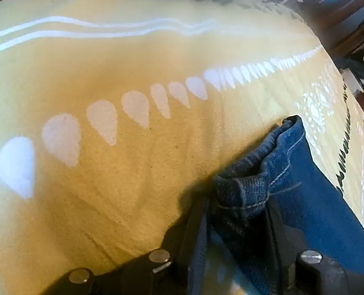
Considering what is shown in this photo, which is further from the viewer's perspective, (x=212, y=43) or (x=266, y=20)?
(x=266, y=20)

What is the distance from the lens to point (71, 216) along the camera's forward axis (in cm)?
8.6

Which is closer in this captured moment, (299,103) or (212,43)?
(212,43)

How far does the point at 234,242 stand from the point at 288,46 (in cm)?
42.8

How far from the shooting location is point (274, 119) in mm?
226

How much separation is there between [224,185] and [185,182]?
0.02 m

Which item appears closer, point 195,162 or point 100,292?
point 100,292

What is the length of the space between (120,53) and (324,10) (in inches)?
81.98

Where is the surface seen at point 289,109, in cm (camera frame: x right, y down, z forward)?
(11.5, -4.2, 26.9)

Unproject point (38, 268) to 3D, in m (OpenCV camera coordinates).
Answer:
(-0.049, 0.038, 0.071)

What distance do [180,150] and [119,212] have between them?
0.05m

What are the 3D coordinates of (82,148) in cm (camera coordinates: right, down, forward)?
(-3.9, 0.0, 9.8)

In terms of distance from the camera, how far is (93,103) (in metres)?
0.11

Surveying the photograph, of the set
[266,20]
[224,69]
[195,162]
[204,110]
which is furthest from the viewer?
[266,20]

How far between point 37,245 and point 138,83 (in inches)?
3.55

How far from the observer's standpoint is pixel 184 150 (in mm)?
131

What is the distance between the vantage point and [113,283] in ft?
0.24

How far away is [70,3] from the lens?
0.421 ft

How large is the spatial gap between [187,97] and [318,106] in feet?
1.03

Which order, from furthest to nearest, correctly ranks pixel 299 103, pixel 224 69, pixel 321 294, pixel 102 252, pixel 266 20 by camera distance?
pixel 266 20, pixel 299 103, pixel 224 69, pixel 102 252, pixel 321 294

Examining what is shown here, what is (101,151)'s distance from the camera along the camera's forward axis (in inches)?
4.02

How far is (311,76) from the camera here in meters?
0.45

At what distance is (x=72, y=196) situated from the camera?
0.290 ft
